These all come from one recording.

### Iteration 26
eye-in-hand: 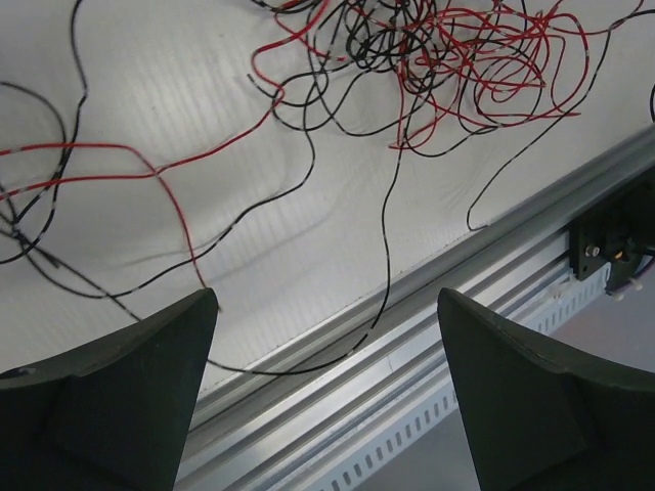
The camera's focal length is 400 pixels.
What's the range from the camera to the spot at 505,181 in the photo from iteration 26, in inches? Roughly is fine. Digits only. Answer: 12

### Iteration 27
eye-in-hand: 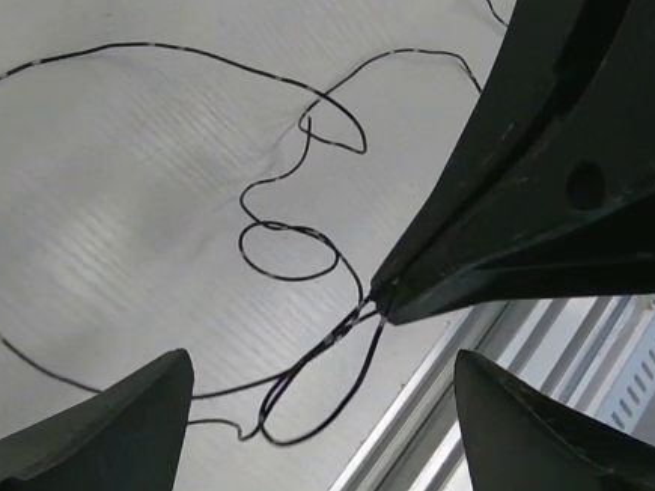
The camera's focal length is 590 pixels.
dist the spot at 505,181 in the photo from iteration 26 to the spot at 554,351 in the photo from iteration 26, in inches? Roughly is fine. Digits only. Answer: 10

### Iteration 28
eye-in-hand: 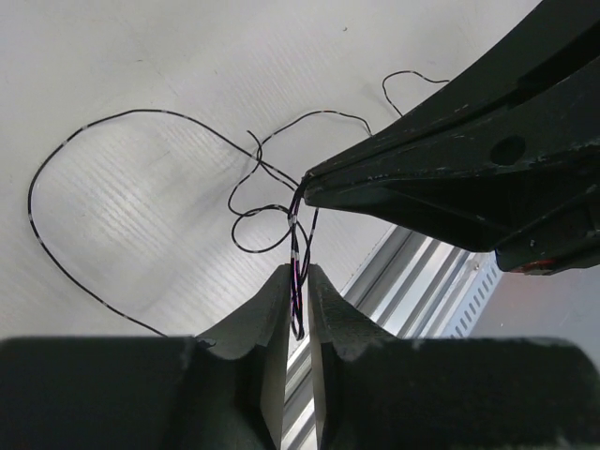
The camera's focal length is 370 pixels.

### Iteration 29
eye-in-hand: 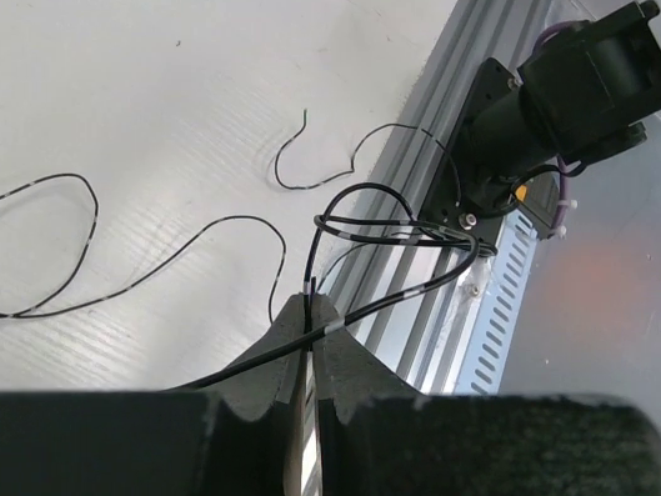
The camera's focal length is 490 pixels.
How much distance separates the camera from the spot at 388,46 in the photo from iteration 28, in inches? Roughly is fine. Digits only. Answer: 13
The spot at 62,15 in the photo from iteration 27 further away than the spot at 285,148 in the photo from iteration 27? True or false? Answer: False
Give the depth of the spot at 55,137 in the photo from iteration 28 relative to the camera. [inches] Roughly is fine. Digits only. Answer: 8
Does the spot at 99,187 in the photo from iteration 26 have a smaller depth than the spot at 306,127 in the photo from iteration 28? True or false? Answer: True
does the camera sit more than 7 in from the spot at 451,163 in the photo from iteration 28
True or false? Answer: False
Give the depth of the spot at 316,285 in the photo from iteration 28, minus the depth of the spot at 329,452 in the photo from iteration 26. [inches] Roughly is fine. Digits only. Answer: -8
